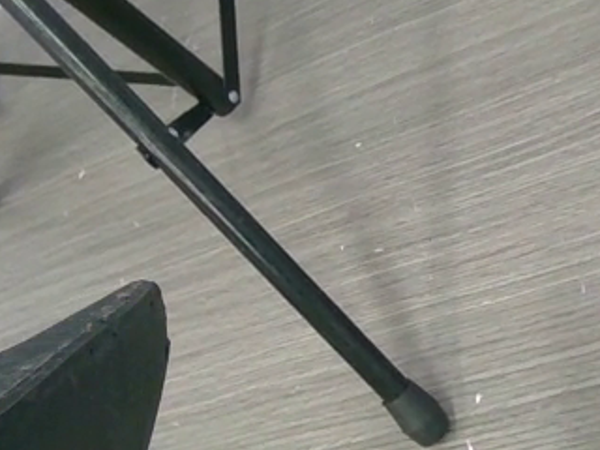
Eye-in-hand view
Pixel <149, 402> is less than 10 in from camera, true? Yes.
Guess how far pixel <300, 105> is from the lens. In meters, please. 0.46 m.
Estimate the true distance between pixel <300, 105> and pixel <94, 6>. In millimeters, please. 121 mm.
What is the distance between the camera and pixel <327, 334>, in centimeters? 32 cm.
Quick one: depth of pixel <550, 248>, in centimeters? 33 cm.
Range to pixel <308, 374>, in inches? 15 in.
